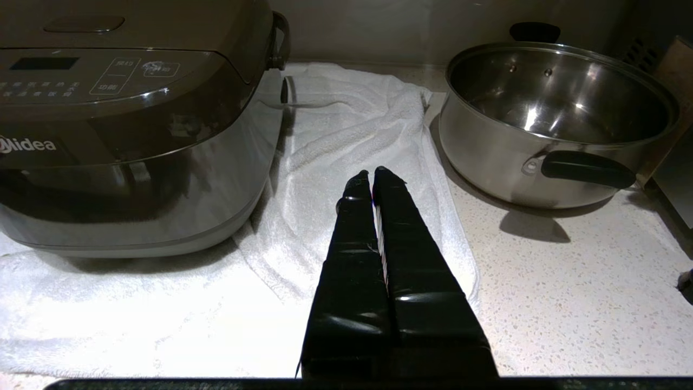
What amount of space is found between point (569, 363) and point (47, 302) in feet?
1.57

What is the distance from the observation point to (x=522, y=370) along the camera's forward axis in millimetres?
296

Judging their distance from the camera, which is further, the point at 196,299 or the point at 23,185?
the point at 196,299

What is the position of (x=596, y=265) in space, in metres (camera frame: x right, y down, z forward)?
(0.267, 0.074, 0.372)

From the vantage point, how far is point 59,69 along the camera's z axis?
0.776 ft

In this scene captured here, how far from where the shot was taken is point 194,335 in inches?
11.98

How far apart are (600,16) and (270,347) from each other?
66.0 cm

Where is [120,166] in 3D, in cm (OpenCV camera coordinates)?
(-15.7, -2.1, 23.7)

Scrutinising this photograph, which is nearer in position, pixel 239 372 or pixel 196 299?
pixel 239 372

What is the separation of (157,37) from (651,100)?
1.719ft

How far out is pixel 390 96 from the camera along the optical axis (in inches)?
22.02

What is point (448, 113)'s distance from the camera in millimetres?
424

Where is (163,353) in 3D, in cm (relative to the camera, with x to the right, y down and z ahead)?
(-15.7, 13.3, 29.2)

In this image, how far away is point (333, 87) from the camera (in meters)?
0.57

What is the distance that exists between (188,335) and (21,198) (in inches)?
6.54

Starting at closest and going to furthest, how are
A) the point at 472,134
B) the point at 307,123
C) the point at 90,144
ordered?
the point at 90,144 → the point at 472,134 → the point at 307,123

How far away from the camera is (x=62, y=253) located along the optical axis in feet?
1.00

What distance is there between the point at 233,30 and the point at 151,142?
0.12m

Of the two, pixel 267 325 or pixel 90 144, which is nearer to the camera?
pixel 90 144

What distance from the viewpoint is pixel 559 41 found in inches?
22.33

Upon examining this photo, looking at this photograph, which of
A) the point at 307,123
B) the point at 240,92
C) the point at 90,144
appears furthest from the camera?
the point at 307,123

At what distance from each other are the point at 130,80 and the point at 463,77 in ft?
1.30

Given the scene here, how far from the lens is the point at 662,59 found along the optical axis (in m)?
0.44
